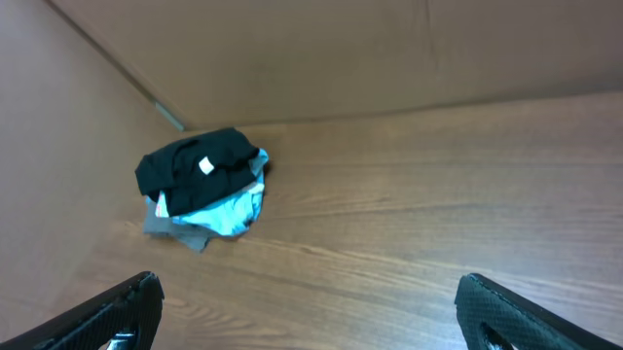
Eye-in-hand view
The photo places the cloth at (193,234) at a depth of 756 millimeters.
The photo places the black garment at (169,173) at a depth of 712 millimeters.
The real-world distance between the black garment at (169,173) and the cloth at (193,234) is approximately 158 millimeters.
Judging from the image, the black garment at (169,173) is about 258 millimeters long.
